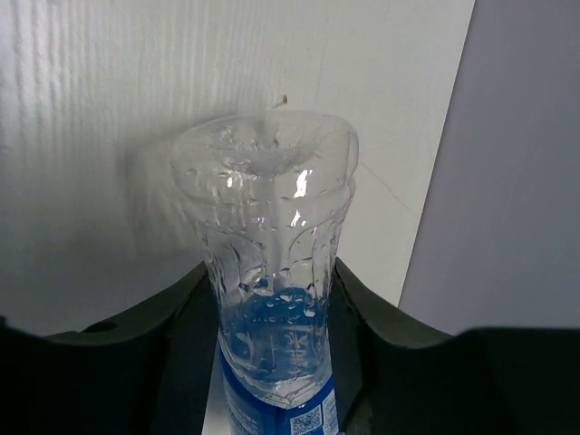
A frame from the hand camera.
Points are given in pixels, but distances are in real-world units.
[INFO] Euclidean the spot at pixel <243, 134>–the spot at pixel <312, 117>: 0.05 meters
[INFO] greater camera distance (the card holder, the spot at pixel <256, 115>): not visible
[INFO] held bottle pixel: <267, 236>
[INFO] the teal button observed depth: not in view
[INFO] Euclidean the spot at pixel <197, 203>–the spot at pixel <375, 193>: 0.14 meters
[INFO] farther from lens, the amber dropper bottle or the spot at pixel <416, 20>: not in frame
